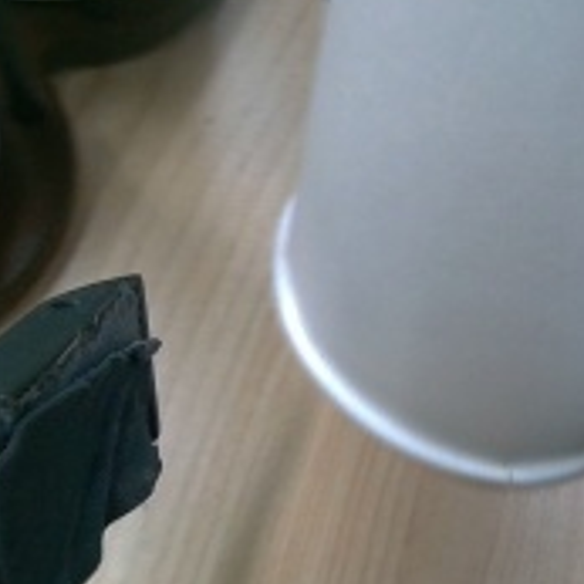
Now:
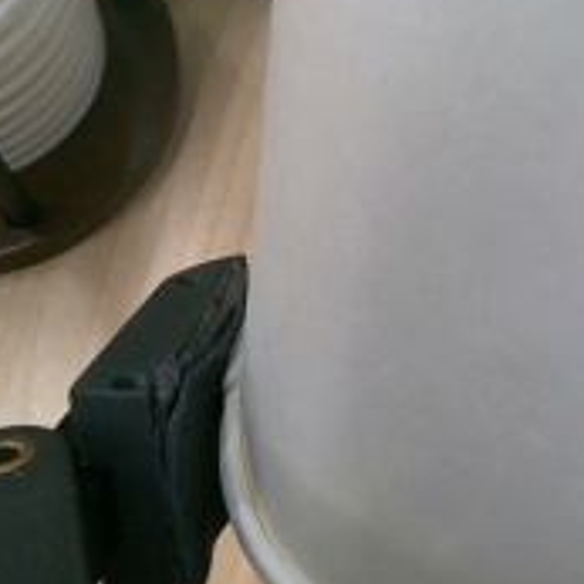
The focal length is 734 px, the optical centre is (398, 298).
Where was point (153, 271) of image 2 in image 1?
hidden
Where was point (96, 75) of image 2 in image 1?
out of view
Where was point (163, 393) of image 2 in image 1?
on the gripper
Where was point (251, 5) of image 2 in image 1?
[162, 122]
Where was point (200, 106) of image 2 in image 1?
[94, 222]
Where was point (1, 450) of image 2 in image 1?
on the gripper
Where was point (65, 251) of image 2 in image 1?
out of view
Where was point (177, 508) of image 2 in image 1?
on the gripper
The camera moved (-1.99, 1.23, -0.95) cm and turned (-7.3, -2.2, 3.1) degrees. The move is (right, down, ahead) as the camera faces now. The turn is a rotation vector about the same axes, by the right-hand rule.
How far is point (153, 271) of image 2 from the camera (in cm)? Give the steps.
In image 1: hidden, so can't triangulate
Depth by eye ≈ 18.3 cm
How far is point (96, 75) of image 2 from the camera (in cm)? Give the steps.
In image 1: out of view, so can't triangulate
Depth by eye ≈ 17.8 cm
